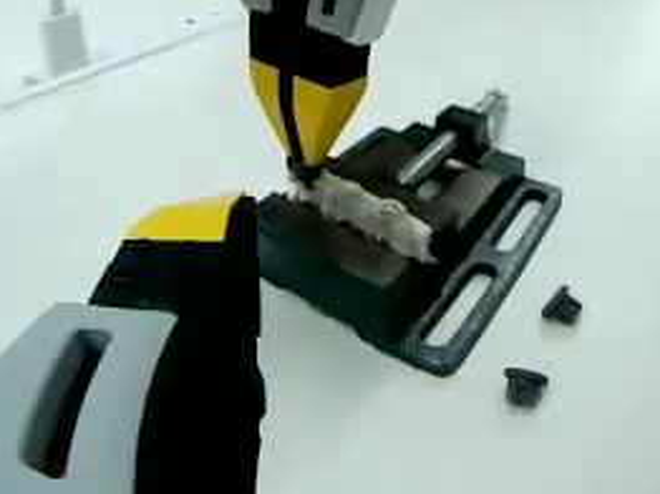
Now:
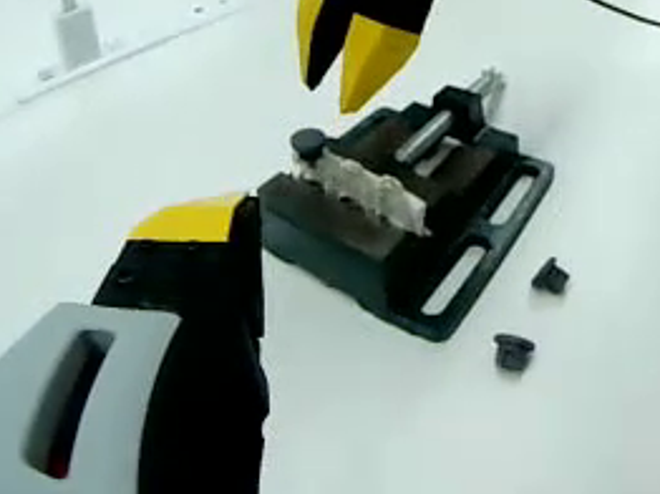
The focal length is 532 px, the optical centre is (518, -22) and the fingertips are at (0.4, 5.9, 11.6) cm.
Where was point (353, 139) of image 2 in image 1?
[352, 159]
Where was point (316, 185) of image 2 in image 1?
[312, 207]
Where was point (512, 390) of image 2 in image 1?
[523, 424]
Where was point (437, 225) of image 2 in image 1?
[442, 252]
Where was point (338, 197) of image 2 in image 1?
[337, 221]
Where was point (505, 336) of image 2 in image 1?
[515, 370]
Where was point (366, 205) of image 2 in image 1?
[367, 229]
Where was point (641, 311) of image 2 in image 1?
[654, 340]
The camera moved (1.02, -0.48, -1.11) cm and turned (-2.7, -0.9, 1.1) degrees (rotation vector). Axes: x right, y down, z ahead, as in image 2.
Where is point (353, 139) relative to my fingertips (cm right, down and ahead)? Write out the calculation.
In image 1: (352, 159)
Lens distortion: too large to triangulate
Depth ≈ 33.0 cm
Right of the camera ≈ -10.9 cm
Down from the camera ≈ 10.7 cm
From the fingertips = (right, down, depth) − fingertips = (-10.9, 10.7, 33.0) − (0.4, 5.9, 11.6) = (-11.3, 4.8, 21.4) cm
Between the fingers? no
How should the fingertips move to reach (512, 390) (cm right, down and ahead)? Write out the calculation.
In image 1: (523, 424)
Lens distortion: too large to triangulate
Depth ≈ 17.8 cm
Right of the camera ≈ -0.3 cm
Down from the camera ≈ 17.7 cm
From the fingertips = (right, down, depth) − fingertips = (-0.3, 17.7, 17.8) − (0.4, 5.9, 11.6) = (-0.7, 11.8, 6.2) cm
Between the fingers? no
